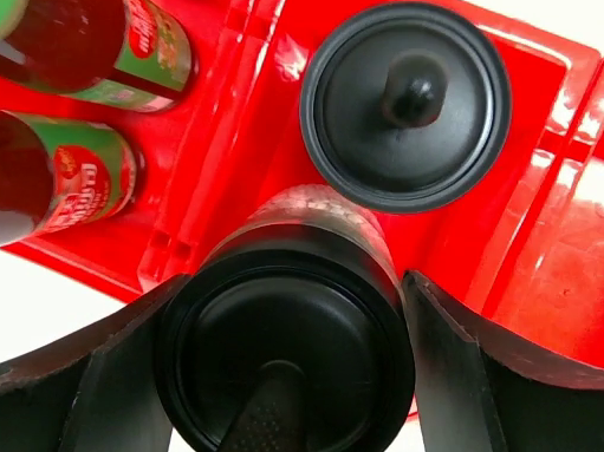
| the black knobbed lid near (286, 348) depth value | 0.10 m |
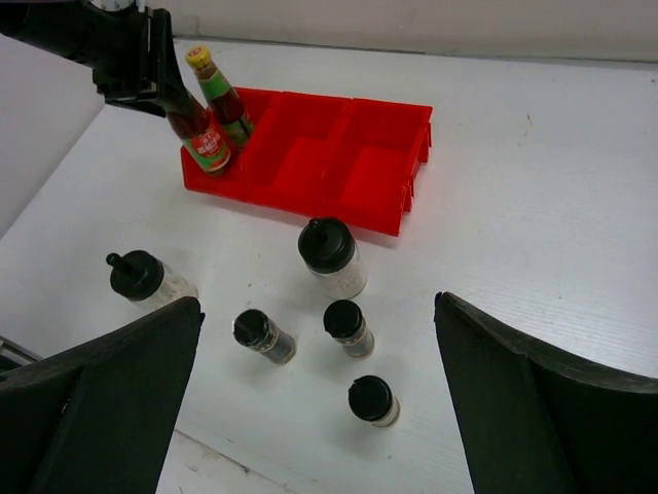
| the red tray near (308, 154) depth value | 0.66 m |
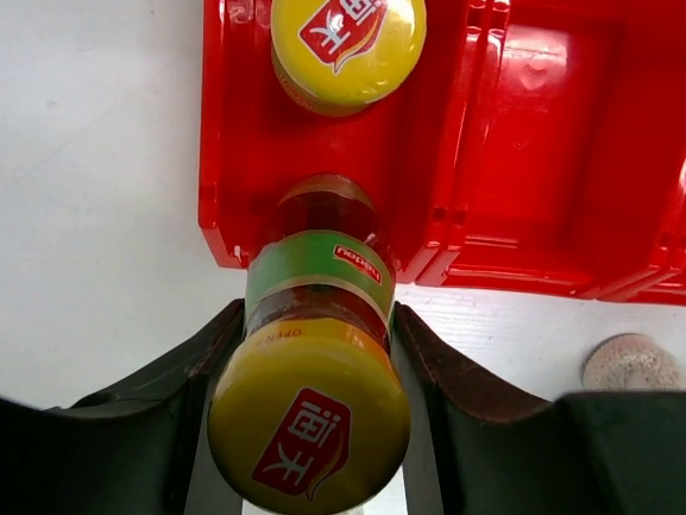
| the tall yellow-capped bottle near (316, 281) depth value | 0.10 m |
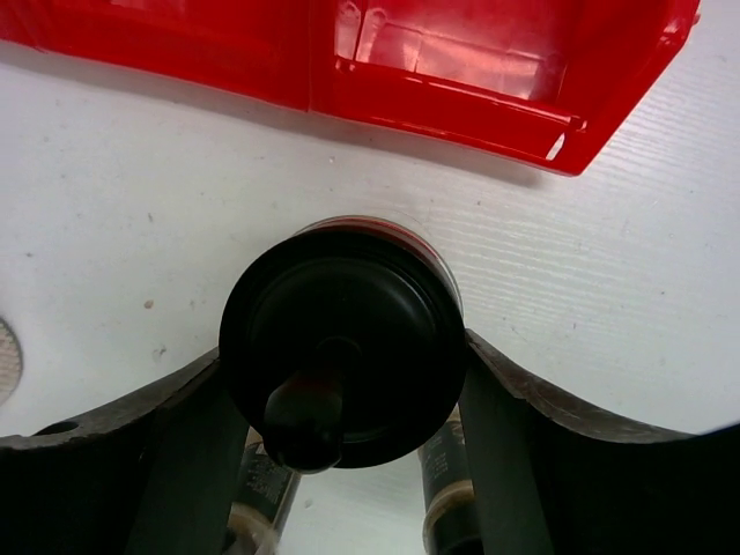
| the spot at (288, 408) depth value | 0.08 m |
